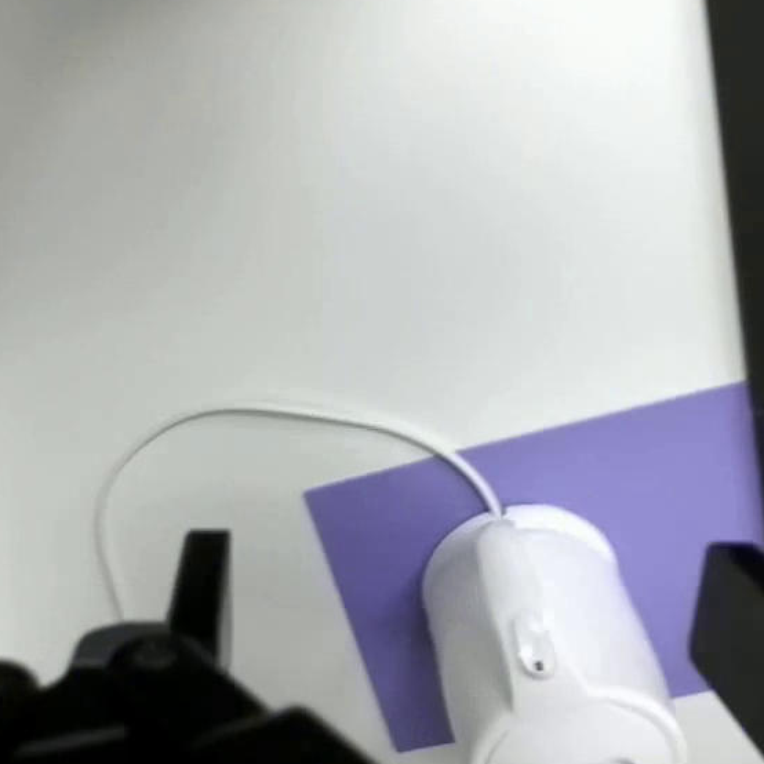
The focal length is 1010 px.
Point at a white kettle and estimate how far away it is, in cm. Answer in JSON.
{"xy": [557, 697], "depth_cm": 54.5}
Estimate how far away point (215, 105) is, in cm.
56.9
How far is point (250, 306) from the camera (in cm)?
63.1
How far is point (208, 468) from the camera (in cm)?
69.1
